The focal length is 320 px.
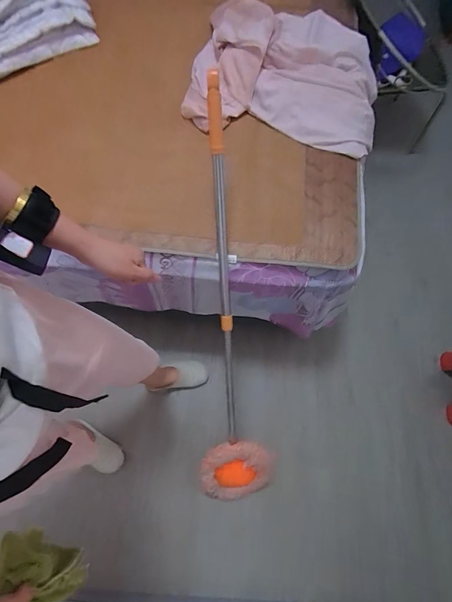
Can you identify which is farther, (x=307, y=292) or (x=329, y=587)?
(x=329, y=587)

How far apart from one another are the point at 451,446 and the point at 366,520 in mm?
404

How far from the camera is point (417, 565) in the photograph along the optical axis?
3.425 feet

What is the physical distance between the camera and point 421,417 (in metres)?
1.207

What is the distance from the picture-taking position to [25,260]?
37.8 centimetres

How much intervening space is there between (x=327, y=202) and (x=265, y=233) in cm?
17.7

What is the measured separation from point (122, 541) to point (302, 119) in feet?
4.607

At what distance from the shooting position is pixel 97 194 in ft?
2.793

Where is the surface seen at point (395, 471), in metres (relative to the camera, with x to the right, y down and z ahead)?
(0.635, 0.638, 1.195)

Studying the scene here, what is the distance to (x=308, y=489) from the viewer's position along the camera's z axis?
123.6 centimetres

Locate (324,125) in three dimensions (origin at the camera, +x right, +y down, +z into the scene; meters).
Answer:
(0.250, -0.446, 0.833)

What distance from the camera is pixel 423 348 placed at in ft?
4.248

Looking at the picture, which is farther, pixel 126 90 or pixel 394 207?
pixel 394 207

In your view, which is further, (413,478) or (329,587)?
(413,478)

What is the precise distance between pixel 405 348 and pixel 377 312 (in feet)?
0.601

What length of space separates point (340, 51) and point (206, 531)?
61.28 inches

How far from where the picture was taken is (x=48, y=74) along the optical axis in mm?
1123

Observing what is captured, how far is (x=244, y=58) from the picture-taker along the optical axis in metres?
0.848

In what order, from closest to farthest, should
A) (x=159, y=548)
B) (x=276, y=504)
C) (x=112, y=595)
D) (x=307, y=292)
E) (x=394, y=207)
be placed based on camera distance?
1. (x=307, y=292)
2. (x=112, y=595)
3. (x=159, y=548)
4. (x=276, y=504)
5. (x=394, y=207)

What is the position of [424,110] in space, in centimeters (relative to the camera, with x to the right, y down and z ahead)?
(72.6, -69.3, 119.9)

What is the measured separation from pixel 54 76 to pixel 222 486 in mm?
1493

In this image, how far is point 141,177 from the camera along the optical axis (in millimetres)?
921

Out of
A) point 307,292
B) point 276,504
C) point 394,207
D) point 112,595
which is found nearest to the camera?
point 307,292
